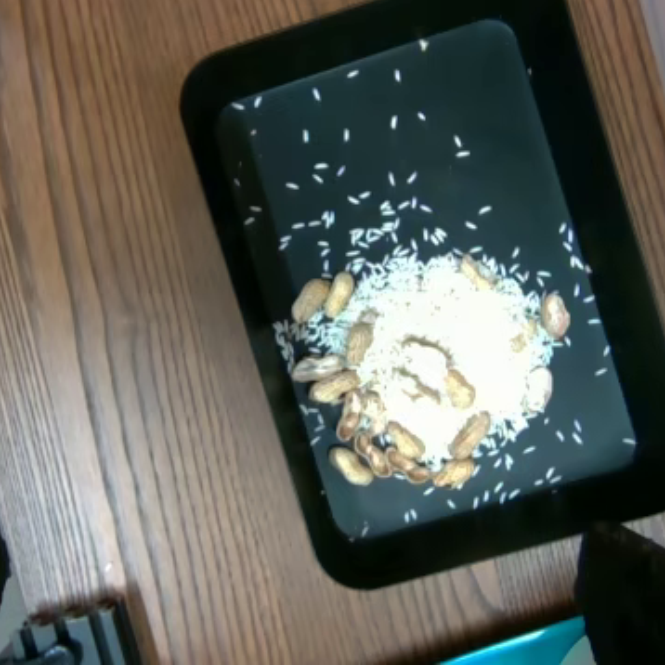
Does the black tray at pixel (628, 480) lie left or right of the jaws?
right
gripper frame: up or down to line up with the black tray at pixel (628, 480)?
down
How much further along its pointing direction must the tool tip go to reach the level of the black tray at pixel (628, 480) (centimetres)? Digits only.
17.7
